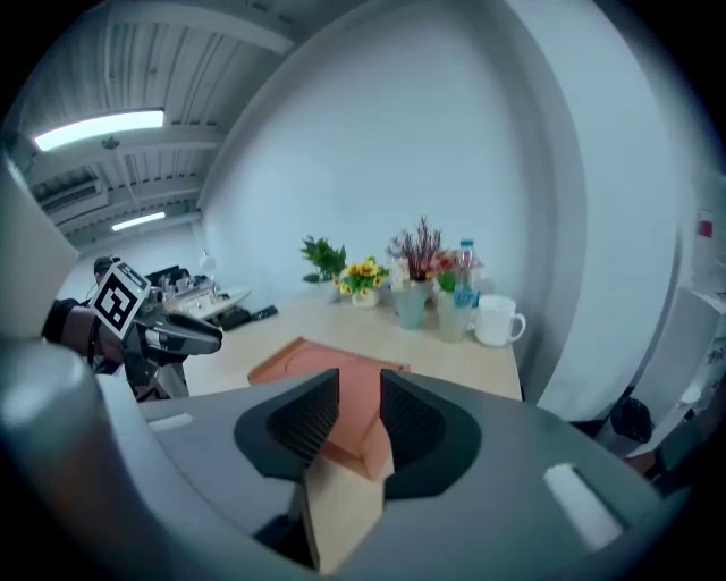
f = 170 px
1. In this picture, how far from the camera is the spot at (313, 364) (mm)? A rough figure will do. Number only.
280
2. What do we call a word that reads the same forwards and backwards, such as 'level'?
A word that reads the same in both directions is called a palindrome.
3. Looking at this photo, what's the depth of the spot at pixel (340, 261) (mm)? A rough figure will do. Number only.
722
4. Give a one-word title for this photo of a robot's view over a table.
Tabletop
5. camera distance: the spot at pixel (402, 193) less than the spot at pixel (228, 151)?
yes
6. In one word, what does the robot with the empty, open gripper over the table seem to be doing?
Reaching
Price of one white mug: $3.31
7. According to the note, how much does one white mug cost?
One white mug costs $3.31.
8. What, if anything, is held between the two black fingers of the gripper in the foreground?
Nothing
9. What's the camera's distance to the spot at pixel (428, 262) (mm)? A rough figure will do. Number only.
484
